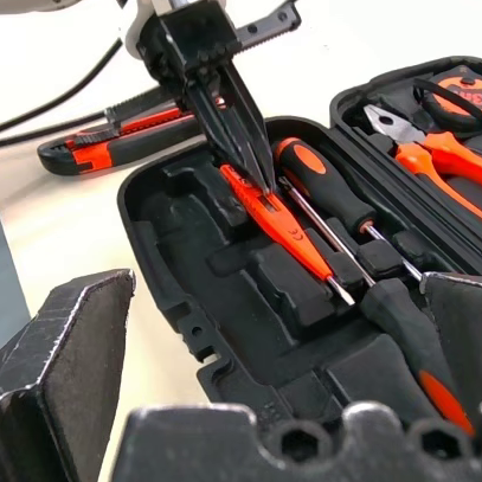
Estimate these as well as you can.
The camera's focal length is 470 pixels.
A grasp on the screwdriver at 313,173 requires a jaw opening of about 2.0 cm.
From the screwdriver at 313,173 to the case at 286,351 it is 11.0 cm.
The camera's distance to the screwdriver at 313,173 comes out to 27.4 cm.
